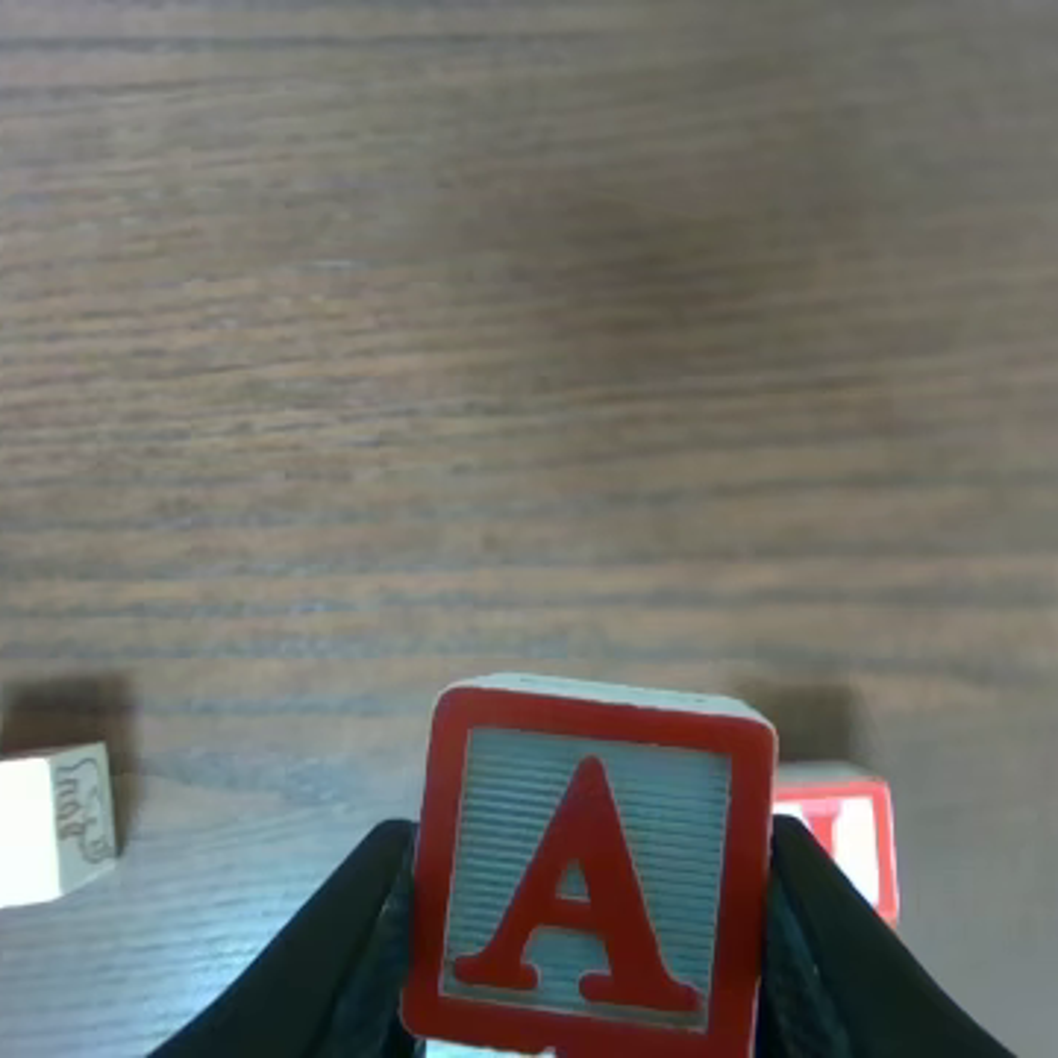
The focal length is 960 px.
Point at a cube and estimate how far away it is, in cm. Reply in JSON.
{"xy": [16, 824], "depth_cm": 20.3}
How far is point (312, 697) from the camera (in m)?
0.24
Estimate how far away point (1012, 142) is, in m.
0.26
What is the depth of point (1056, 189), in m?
0.26
